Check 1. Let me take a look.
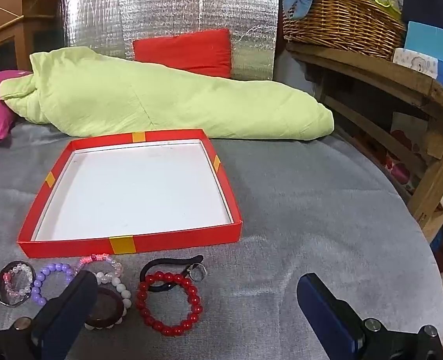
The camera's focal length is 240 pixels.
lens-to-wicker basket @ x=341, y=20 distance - 20.5 inches
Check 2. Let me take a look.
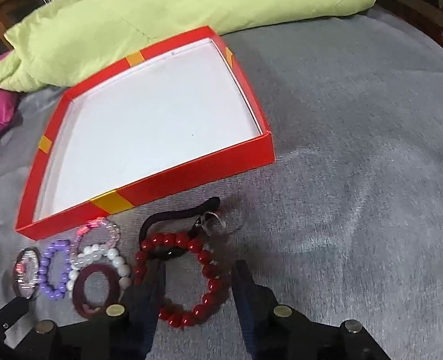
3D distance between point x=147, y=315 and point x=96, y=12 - 19.3 inches
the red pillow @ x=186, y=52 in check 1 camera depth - 35.2 inches
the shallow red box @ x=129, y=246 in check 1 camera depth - 9.2 inches
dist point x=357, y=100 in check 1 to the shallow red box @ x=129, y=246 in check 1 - 42.2 inches
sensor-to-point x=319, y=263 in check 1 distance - 10.0 inches
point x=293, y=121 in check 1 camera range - 19.7 inches
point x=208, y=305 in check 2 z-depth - 5.1 inches
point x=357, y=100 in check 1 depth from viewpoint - 35.8 inches
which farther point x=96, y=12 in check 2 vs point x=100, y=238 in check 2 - Point x=96, y=12 in check 2
